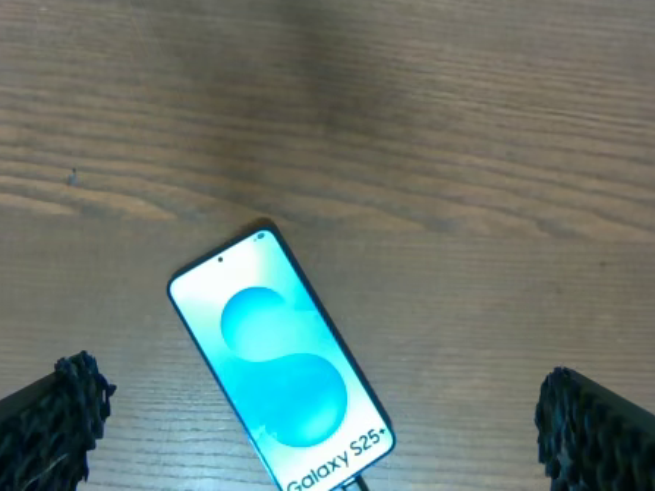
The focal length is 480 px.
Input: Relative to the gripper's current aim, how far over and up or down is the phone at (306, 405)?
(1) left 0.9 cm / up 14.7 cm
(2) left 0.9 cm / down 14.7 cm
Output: 2
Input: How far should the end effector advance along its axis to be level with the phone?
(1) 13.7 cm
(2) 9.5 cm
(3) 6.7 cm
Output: 1
